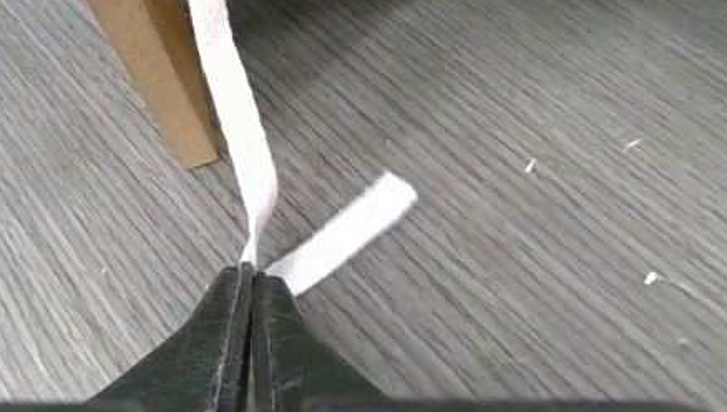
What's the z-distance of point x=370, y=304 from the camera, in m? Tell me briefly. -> Seen from the camera, point x=370, y=304 lies at a depth of 0.158 metres.
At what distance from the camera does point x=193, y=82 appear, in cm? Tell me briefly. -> The z-distance from the camera to point x=193, y=82 is 15.9 centimetres.
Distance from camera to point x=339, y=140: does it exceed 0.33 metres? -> No
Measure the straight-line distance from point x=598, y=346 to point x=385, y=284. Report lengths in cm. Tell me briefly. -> The direct distance between point x=598, y=346 and point x=385, y=284 works out to 4.4 centimetres.
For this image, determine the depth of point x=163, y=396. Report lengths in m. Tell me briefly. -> Point x=163, y=396 has a depth from the camera of 0.080 metres.
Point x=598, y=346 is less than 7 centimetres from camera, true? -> No
